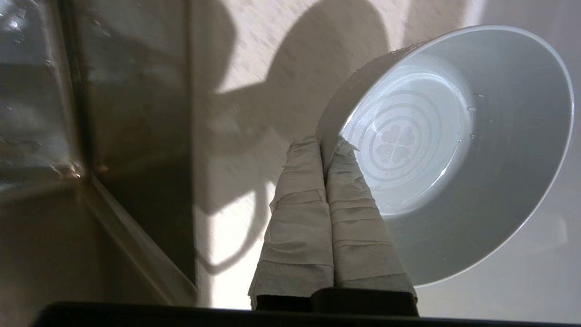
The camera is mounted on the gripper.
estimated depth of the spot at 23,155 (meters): 0.269
